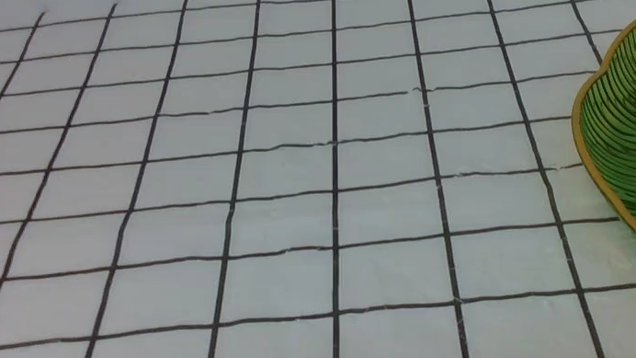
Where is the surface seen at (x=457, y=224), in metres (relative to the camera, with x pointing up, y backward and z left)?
(-0.019, -0.350, -0.059)

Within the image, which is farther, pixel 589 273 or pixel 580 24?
pixel 580 24

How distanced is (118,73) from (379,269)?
23.4 centimetres

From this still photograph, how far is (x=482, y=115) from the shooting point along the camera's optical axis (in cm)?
41.4

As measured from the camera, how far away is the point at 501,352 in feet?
0.95

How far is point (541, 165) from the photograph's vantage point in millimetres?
375

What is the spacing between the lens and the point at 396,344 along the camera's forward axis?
301 millimetres

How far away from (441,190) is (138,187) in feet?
0.47

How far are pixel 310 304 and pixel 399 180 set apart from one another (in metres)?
0.09

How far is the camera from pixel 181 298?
33.7 cm

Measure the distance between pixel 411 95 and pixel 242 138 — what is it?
9.1 centimetres

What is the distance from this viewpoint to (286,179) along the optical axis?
1.291 ft

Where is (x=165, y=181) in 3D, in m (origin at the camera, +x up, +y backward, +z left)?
(-0.002, -0.403, 0.072)

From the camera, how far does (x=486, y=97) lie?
1.403 feet

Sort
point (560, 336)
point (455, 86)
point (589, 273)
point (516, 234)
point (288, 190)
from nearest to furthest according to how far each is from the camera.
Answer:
point (560, 336), point (589, 273), point (516, 234), point (288, 190), point (455, 86)

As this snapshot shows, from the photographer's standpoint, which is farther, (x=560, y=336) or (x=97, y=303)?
(x=97, y=303)

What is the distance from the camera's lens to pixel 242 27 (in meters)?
0.52

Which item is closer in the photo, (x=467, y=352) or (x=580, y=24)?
(x=467, y=352)

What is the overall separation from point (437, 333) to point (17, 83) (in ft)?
1.03

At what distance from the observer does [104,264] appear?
1.183 feet

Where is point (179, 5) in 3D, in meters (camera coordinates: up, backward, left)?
(0.111, -0.559, 0.088)

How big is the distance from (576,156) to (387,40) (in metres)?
0.15

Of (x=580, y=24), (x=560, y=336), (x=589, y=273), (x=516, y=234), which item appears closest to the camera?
(x=560, y=336)
